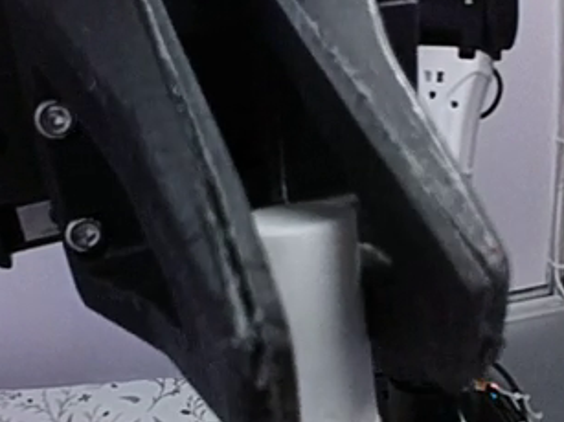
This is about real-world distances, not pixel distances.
| est. distance the spot at (215, 171) to the spot at (21, 188) | 2.8 inches |
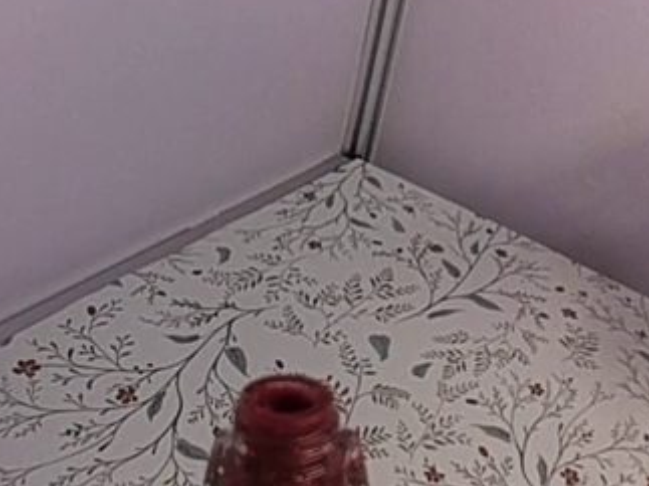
| est. distance the spot at (193, 370) to the spot at (175, 420) | 2.0 inches |
